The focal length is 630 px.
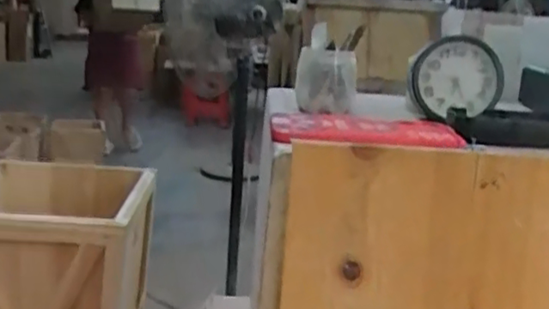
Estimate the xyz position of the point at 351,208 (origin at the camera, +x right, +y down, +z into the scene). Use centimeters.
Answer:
(6.1, 4.2, 50.0)

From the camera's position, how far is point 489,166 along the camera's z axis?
49.8 cm

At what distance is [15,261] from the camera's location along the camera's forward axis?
792mm

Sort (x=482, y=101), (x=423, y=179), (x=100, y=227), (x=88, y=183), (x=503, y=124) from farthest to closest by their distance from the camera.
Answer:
(x=88, y=183)
(x=100, y=227)
(x=482, y=101)
(x=503, y=124)
(x=423, y=179)

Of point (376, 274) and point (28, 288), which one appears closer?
point (376, 274)

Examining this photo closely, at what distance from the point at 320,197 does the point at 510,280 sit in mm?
172

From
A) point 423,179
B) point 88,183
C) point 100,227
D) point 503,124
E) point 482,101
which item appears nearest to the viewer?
point 423,179

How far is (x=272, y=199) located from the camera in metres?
0.500

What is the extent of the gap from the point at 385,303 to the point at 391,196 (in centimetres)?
9.1

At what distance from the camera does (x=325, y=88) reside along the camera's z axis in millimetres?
649

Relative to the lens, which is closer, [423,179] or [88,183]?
[423,179]

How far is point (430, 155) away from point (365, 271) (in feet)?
0.351

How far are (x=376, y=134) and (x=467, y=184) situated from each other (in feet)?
0.289

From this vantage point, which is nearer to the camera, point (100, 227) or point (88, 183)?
point (100, 227)

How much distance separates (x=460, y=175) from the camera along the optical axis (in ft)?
1.621

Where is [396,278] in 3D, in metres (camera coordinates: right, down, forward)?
(0.099, 0.100, 0.517)

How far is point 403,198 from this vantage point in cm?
49.9

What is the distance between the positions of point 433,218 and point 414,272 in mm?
48

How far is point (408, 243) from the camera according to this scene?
1.675 feet

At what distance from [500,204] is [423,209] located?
0.062m

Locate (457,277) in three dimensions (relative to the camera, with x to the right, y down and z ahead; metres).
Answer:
(0.148, 0.099, 0.519)

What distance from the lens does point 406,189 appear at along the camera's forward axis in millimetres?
496

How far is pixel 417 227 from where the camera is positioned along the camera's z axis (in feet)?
1.659
